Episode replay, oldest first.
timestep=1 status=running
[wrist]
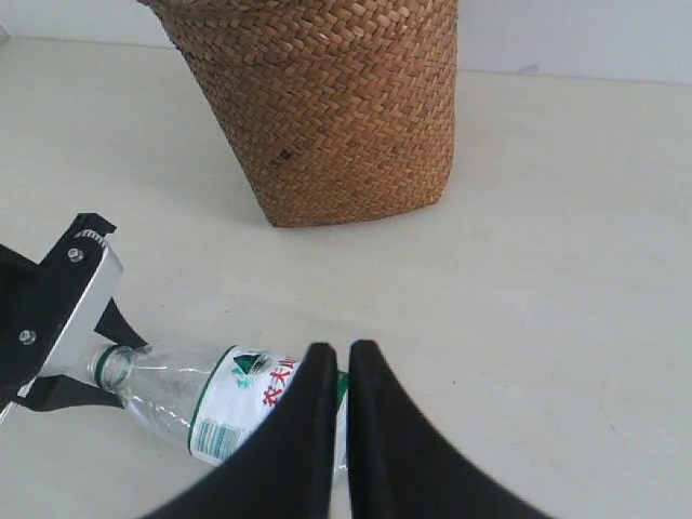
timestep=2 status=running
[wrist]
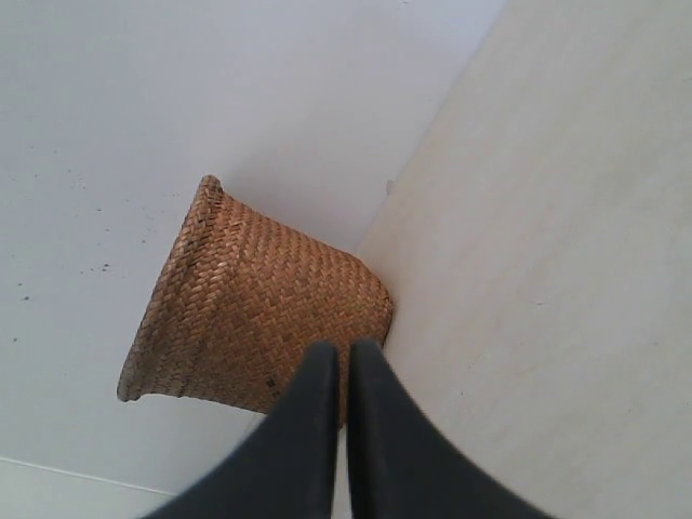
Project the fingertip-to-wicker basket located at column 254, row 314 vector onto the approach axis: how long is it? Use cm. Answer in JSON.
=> {"estimate_cm": 36.1}
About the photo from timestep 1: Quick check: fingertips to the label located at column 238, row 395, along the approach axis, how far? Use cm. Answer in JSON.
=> {"estimate_cm": 17.9}
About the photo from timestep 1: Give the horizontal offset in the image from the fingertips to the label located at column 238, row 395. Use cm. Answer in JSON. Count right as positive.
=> {"right_cm": -6.3}
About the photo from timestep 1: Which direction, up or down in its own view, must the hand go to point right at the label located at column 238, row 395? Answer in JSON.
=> {"estimate": "down"}
